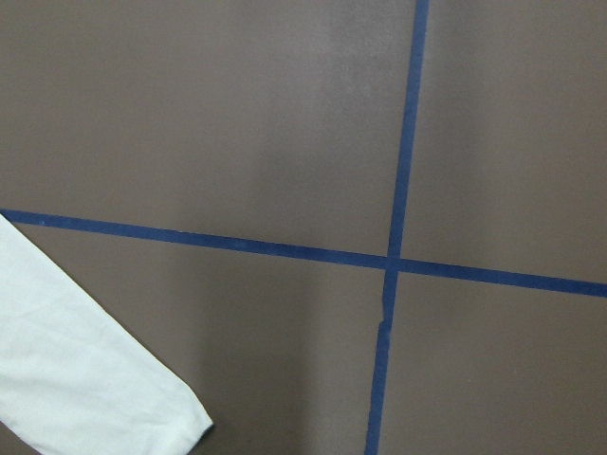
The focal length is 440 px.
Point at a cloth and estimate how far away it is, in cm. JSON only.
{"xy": [85, 391], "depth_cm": 35.3}
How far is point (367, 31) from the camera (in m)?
0.350
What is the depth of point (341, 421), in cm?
33.9
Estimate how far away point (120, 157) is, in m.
0.363
